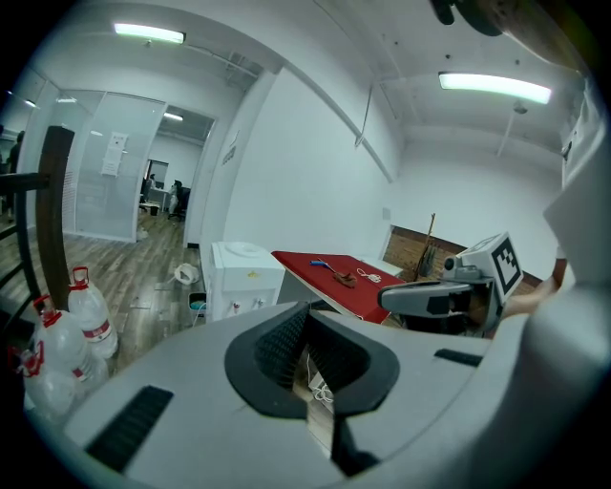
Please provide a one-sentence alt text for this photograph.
A wide-angle view from a gripper shows an indoor workspace with white walls, a red-topped table and large plastic water bottles.
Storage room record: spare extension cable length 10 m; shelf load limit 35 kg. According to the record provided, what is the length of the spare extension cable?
The spare extension cable is recorded as 10 m long.
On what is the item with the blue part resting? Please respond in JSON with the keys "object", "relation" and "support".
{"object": "item with a blue part", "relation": "on", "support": "red tabletop"}
From where this photo was taken, how far away is the spot at pixel (325, 125)? A rough figure will do.
42 inches
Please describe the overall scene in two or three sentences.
The photograph shows an indoor space with white walls, wood-look flooring and bright ceiling lights, seen through a wide-angle lens. A gripper with black jaws occupies the foreground, with a red-topped table and a white water dispenser beyond it. Large clear bottles stand on the left, near a glass partition and an open doorway.
So how far away from us is the dispenser at pixel (244, 278) in this picture? A rough figure will do.
20 inches
